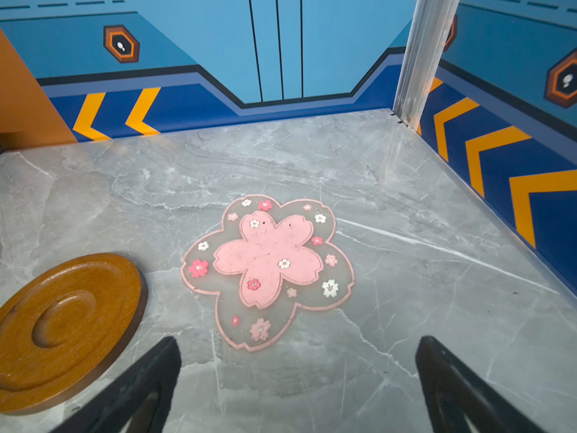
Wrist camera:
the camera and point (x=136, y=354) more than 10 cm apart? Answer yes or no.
yes
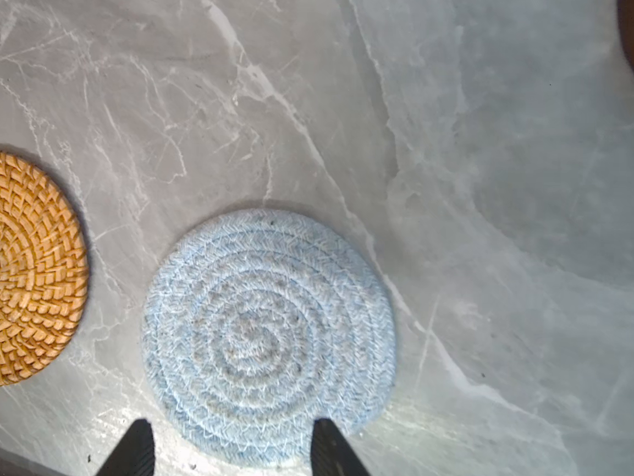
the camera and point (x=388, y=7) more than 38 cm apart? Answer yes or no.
no
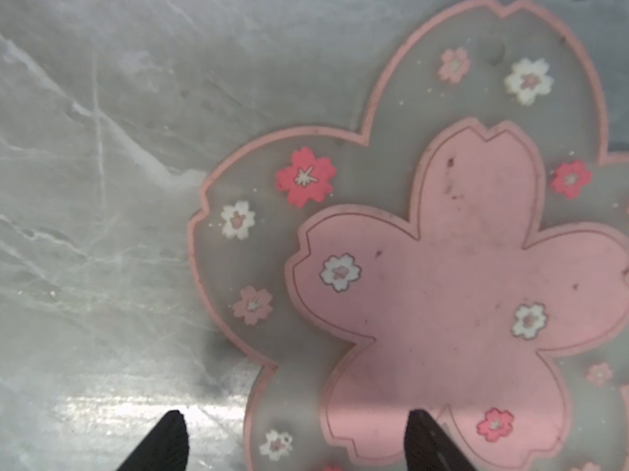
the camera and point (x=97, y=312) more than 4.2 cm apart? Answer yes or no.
yes
